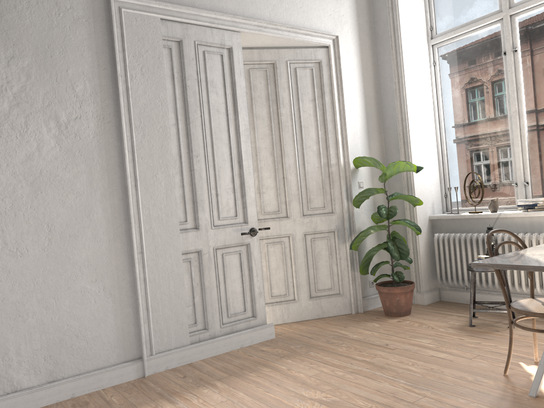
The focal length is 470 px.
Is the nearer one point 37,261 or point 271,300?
point 37,261

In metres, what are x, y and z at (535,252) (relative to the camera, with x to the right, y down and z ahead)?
(1.63, 0.28, 2.91)

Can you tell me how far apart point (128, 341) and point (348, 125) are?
306 cm

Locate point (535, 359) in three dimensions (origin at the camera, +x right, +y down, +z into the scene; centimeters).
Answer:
(178, 103, 318)

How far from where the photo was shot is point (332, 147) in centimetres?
493

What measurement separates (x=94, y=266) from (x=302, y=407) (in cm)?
178

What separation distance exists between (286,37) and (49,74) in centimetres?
224

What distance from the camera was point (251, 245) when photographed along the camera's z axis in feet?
14.0

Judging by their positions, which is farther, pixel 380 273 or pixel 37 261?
pixel 380 273

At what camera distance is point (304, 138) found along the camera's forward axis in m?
4.89

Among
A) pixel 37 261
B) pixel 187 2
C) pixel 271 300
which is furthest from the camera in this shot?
pixel 271 300

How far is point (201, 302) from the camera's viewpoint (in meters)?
3.97

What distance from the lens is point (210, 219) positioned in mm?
4039

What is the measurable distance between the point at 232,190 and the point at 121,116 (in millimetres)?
1154

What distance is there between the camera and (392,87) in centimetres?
518

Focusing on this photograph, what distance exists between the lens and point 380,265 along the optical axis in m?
4.75

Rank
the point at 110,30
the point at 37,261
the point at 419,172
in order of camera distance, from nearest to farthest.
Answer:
the point at 37,261 → the point at 110,30 → the point at 419,172

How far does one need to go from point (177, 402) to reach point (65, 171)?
178 cm

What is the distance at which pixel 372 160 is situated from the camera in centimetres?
484

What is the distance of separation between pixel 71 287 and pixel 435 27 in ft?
15.0

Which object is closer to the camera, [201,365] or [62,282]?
[62,282]

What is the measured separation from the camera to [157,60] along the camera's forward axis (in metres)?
3.81

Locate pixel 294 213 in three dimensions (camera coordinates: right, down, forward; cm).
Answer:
(23, 5, 483)
